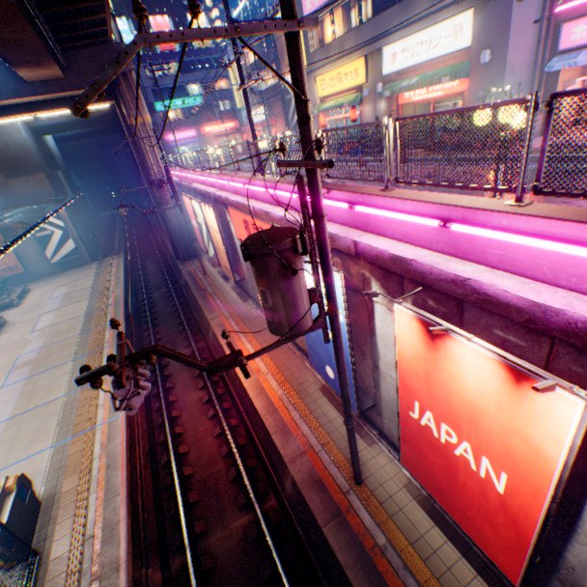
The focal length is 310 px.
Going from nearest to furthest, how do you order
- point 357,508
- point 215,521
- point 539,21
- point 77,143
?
point 357,508 < point 215,521 < point 539,21 < point 77,143

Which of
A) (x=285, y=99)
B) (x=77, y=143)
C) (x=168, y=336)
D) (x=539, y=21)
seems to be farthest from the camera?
(x=77, y=143)

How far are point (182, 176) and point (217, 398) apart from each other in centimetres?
2086

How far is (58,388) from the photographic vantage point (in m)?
14.3

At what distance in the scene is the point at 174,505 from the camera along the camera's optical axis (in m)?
9.72

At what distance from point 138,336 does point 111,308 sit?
142 inches

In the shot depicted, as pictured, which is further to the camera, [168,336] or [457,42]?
[168,336]

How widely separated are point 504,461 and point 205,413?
1129 centimetres

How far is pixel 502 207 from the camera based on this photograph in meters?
4.21

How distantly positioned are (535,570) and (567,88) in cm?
1718

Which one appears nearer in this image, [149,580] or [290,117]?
[149,580]

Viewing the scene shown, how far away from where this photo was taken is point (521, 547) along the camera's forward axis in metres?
4.62

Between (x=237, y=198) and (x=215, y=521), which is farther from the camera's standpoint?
(x=237, y=198)

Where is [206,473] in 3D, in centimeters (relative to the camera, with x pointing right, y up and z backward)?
(-300, -620, -1063)

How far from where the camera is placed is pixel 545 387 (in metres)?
2.70

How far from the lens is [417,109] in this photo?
1873 cm

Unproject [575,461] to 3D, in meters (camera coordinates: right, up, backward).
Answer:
(3.71, -2.20, -4.08)

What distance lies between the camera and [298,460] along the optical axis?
9.14 meters

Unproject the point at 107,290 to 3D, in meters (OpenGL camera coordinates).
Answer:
(-14.76, 0.26, -24.50)

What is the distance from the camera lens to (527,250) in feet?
13.0

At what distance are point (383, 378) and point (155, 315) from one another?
18481mm

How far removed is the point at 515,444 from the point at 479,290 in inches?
80.3

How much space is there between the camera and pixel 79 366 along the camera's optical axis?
15.7 meters
